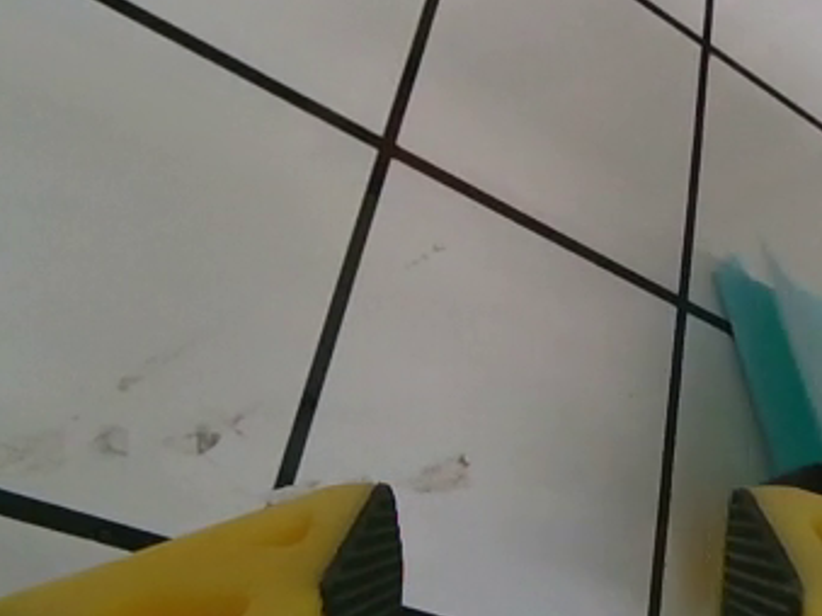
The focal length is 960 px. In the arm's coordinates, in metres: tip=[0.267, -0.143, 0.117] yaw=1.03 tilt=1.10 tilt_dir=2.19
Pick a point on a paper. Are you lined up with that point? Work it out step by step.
Paper: pixel (811, 369)
Where the gripper would land if lowered vertically: (175, 601)
Offset right in the image ≈ 0.184 m
Offset up in the image ≈ 0.078 m
Image right, in the arm's axes = (cos(yaw), sin(yaw)) = (cos(1.03), sin(1.03)) = (0.515, 0.857)
Image up, in the arm's axes = (-sin(yaw), cos(yaw)) = (-0.857, 0.515)
Move = offset right × image right + offset up × image up = 0.184 × (0.515, 0.857) + 0.078 × (-0.857, 0.515) = (0.028, 0.198) m
Target = tip + move = (0.267, -0.143) + (0.028, 0.198) = (0.295, 0.055) m
Length of the move = √(0.028² + 0.198²) = 0.200 m
Lined up (within 0.02 m)? 0.200 ≥ 0.02, so no
